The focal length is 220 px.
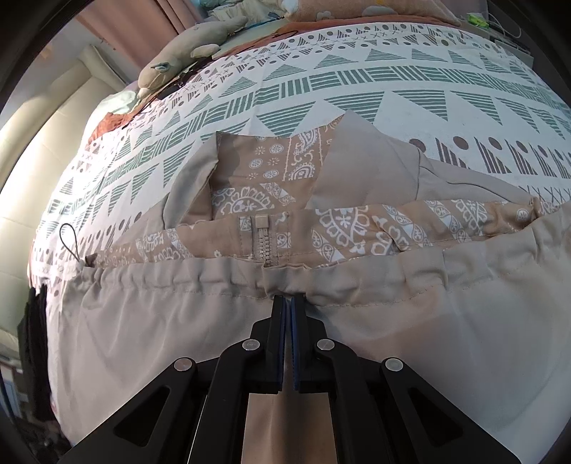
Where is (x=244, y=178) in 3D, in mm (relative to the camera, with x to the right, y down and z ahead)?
(-36, -55, 171)

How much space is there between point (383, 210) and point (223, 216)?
0.370 ft

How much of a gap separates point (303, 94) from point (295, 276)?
0.736ft

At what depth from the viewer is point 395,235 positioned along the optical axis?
4.02 inches

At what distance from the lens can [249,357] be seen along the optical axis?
7.1 centimetres

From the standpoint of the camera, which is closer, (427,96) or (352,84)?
(427,96)

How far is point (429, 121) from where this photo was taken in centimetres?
14.7

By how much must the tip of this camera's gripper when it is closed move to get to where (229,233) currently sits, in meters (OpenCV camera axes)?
(-0.037, -0.044, 0.000)

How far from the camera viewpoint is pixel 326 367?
0.227 feet

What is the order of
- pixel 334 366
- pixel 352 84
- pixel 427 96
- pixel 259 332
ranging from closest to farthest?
pixel 334 366 < pixel 259 332 < pixel 427 96 < pixel 352 84

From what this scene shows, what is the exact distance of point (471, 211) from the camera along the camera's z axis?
89mm

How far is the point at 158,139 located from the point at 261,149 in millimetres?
283

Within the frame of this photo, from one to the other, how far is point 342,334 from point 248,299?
0.056m

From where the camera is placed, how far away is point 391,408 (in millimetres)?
47

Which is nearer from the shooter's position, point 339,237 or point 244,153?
point 339,237

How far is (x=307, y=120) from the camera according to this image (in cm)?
19.1

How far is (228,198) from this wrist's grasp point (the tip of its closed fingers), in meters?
0.096

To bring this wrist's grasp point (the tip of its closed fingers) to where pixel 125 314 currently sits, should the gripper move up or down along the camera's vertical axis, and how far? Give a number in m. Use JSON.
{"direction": "down", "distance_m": 0.024}

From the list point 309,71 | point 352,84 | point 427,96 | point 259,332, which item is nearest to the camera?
point 259,332

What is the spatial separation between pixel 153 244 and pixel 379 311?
0.546 feet

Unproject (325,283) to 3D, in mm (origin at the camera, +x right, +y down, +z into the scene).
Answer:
(18, 19, 108)

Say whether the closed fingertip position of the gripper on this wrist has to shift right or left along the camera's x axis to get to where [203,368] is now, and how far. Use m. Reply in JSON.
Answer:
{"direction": "left", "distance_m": 0.032}

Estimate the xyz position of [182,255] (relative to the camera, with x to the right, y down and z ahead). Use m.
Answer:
(-0.075, 0.007, 0.142)

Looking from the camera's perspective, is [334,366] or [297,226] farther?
[297,226]

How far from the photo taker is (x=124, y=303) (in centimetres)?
15.3

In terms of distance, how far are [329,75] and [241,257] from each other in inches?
10.66

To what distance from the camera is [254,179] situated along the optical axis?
167 millimetres
